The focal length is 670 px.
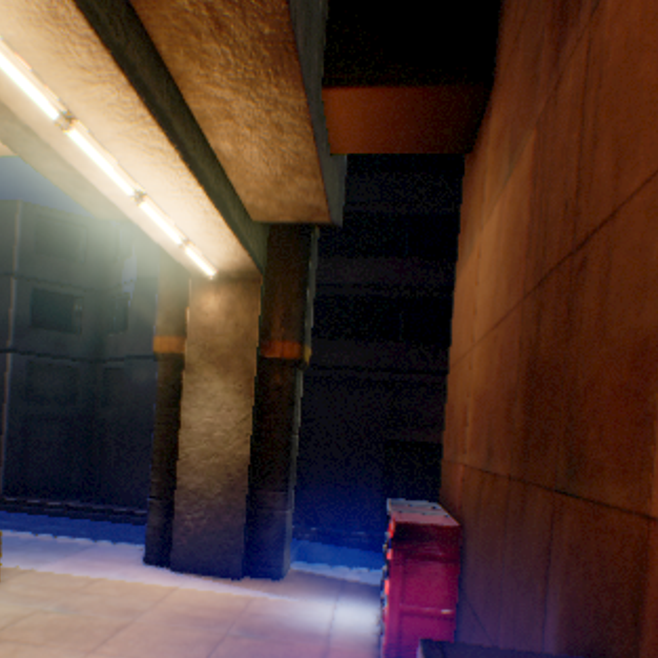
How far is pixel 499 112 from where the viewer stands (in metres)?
8.63

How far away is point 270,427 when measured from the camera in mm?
13753

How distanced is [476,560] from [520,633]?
2245 mm

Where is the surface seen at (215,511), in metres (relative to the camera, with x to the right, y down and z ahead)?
(-2.35, 3.77, 13.15)

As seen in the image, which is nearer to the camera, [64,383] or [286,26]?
[286,26]

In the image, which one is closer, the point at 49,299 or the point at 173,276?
the point at 173,276

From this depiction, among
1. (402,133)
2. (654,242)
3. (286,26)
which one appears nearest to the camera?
(654,242)

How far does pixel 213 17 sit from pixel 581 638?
19.6 feet

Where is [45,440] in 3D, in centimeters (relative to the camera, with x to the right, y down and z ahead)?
(-1193, 469, 2651)

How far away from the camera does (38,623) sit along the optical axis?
8.83 metres

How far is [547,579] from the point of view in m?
4.28

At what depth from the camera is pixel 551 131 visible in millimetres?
5647

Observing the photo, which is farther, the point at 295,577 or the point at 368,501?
the point at 368,501

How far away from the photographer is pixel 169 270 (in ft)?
47.3

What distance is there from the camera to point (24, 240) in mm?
26699

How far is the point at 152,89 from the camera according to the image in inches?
281

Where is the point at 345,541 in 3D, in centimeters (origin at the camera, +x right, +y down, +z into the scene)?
(50, 713, 2171)

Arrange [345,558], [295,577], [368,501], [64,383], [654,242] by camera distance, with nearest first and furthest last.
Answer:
[654,242] < [295,577] < [345,558] < [368,501] < [64,383]

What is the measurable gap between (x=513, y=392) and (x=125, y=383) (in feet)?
72.2

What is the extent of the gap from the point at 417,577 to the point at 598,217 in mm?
5650

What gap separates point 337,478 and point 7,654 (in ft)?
57.6

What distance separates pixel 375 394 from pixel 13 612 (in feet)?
55.9

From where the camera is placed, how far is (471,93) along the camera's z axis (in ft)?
32.0
